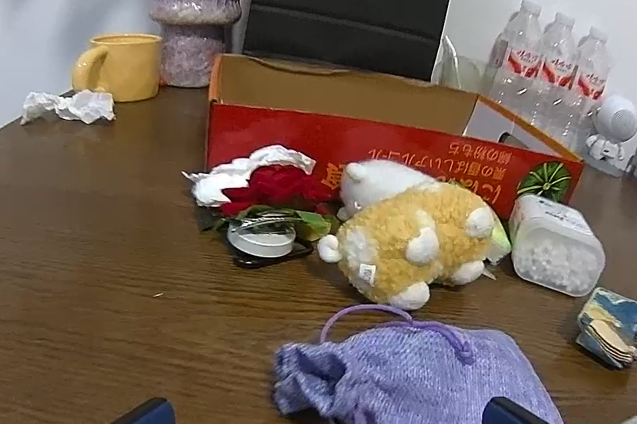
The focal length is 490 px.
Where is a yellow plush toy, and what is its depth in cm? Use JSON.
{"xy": [413, 239], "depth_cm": 25.1}
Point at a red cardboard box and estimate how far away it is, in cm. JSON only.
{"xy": [340, 117], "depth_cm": 33.5}
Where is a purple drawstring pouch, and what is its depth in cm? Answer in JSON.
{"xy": [409, 388], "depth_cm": 19.4}
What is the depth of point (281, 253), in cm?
29.0
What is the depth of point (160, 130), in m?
0.47
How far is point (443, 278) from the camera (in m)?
0.29
